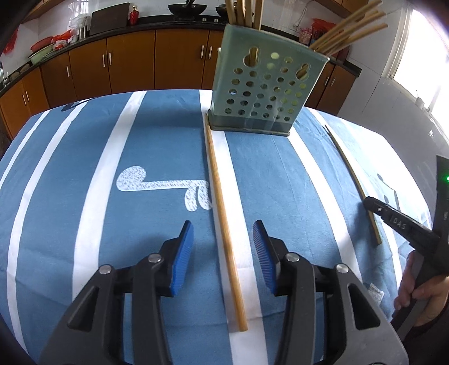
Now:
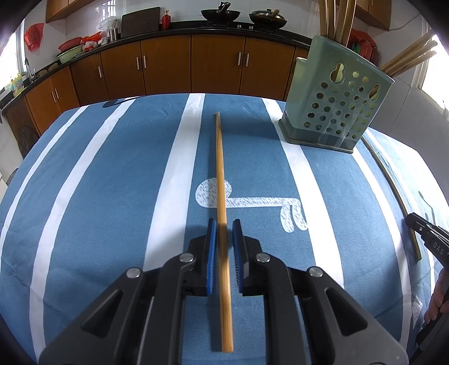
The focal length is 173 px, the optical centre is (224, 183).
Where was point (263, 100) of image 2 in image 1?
[200, 91]
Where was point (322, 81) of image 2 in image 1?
[236, 67]
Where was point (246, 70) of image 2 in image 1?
[209, 63]
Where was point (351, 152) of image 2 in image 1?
[286, 134]
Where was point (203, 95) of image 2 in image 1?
[144, 93]
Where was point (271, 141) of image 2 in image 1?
[194, 129]
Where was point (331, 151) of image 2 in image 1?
[260, 135]
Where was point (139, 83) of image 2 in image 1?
[105, 80]
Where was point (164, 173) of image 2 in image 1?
[97, 165]
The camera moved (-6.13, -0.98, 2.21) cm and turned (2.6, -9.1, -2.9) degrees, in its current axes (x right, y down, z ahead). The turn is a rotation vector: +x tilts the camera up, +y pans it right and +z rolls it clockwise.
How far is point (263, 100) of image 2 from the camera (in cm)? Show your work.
Match in image 1: (200, 91)
Lens distortion: too large to triangulate
Depth: about 28.9 cm
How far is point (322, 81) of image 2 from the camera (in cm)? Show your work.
Match in image 1: (236, 67)
Lens distortion: too large to triangulate
Depth: about 14.1 cm
